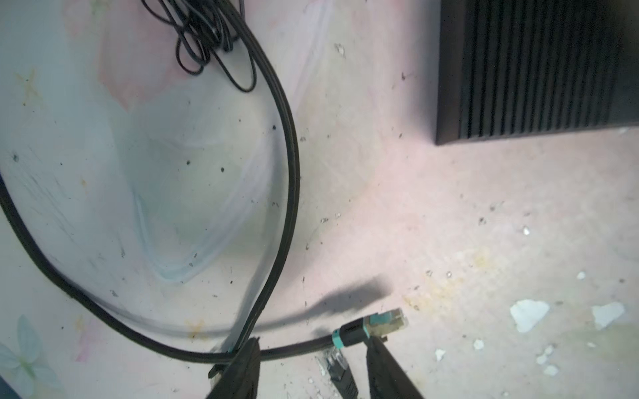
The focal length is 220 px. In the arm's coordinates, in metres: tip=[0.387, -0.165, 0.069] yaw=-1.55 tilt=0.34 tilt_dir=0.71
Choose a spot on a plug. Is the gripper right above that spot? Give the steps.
Plug: at (382, 319)
Where the gripper would land: (328, 279)
Offset right in the picture ≈ 0.034 m
Offset up in the picture ≈ -0.011 m
Picture right, in the arm's axes = (cos(yaw), sin(yaw)) = (cos(-1.55), sin(-1.55)) = (0.021, -1.000)
Picture up, in the arm's axes = (-sin(yaw), cos(yaw)) = (1.000, 0.021)
Move = offset right × picture right + offset up × picture up = 0.034 × (0.021, -1.000) + (-0.011) × (1.000, 0.021) = (-0.010, -0.034) m
New position = tip + move = (0.387, -0.165) + (-0.010, -0.034) = (0.377, -0.199) m
Length of the move = √((-0.010)² + (-0.034)²) = 0.035 m
Lined up (within 0.02 m)? 0.035 ≥ 0.02, so no
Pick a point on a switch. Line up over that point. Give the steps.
Switch: at (536, 69)
Where the gripper would land: (328, 279)
Offset right in the picture ≈ 0.083 m
Offset up in the picture ≈ 0.103 m
Picture right, in the arm's axes = (cos(yaw), sin(yaw)) = (cos(-1.55), sin(-1.55)) = (0.021, -1.000)
Picture up, in the arm's axes = (-sin(yaw), cos(yaw)) = (1.000, 0.021)
Move = offset right × picture right + offset up × picture up = 0.083 × (0.021, -1.000) + 0.103 × (1.000, 0.021) = (0.105, -0.081) m
New position = tip + move = (0.387, -0.165) + (0.105, -0.081) = (0.492, -0.246) m
Length of the move = √(0.105² + (-0.081)²) = 0.133 m
Lined up to begin with (within 0.02 m)? 0.133 ≥ 0.02, so no
